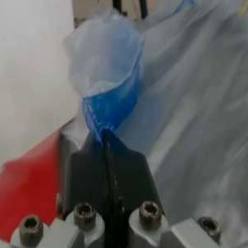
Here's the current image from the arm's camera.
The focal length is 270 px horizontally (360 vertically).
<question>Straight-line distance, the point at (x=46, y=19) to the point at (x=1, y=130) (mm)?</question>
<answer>Approx. 247 millimetres</answer>
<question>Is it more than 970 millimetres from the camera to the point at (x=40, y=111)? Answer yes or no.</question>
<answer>No</answer>
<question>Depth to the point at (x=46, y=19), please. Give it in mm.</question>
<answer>Approx. 655 millimetres</answer>
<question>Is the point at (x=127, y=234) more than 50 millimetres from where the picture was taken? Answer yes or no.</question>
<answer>Yes</answer>
